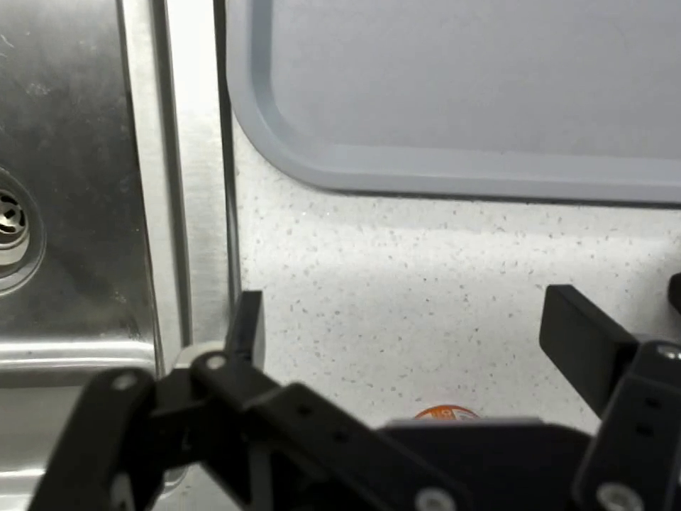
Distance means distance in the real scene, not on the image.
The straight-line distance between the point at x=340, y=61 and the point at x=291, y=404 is 21 cm.
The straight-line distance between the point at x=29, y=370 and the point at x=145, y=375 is 36 cm.
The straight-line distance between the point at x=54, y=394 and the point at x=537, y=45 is 41 cm.
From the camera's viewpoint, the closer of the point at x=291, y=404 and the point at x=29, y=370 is the point at x=291, y=404.
